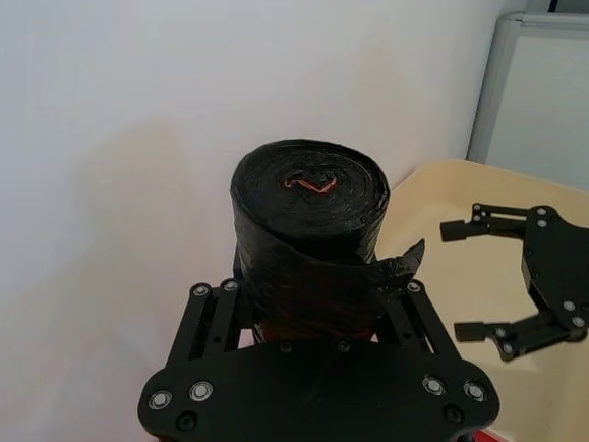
The roll at pixel (308, 204): more than 20 cm from the lens or not? (yes/no)
no
The cream tub at pixel (431, 188): more than 30 cm from the lens or not? (yes/no)
yes
The spot at (569, 83): more than 30 cm from the lens or not? (yes/no)
yes
The spot at (78, 240): more than 42 cm from the lens or not? (yes/no)
no
